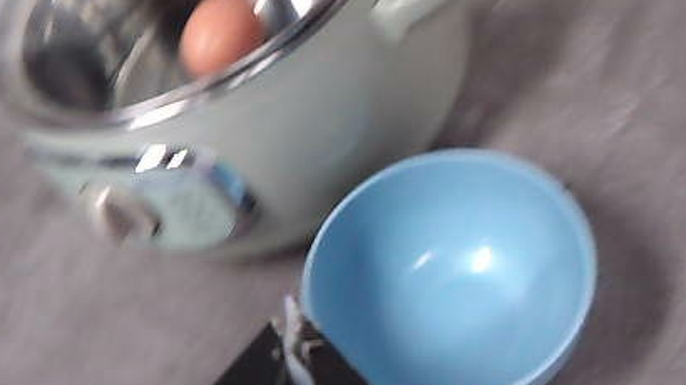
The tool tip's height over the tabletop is 21.6 cm.
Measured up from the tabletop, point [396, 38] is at 10.1 cm.
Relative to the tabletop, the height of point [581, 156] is 0.0 cm.
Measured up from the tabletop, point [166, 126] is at 12.8 cm.
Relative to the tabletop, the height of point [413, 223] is 2.8 cm.
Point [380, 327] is 1.6 cm above the tabletop.
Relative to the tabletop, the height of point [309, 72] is 11.9 cm.
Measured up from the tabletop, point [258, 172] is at 8.6 cm.
